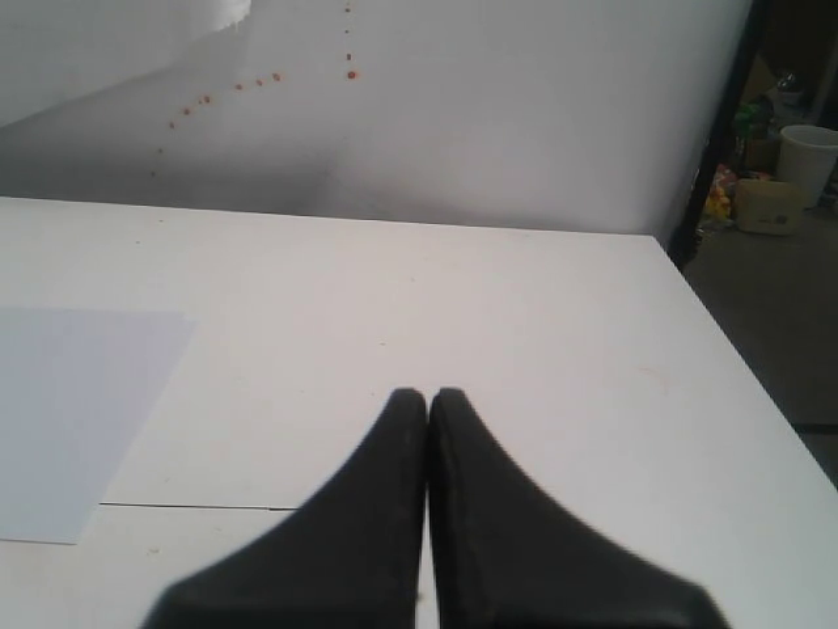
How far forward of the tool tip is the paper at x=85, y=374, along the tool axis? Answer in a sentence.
I'd say 310mm.
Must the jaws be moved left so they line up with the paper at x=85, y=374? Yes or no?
Yes
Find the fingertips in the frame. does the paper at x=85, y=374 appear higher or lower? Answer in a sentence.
In the frame, the paper at x=85, y=374 appears higher than the fingertips.
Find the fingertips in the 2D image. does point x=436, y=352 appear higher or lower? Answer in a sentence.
In the 2D image, point x=436, y=352 appears higher than the fingertips.
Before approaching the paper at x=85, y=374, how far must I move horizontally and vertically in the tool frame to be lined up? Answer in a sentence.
You'd move 232mm left and 143mm down.
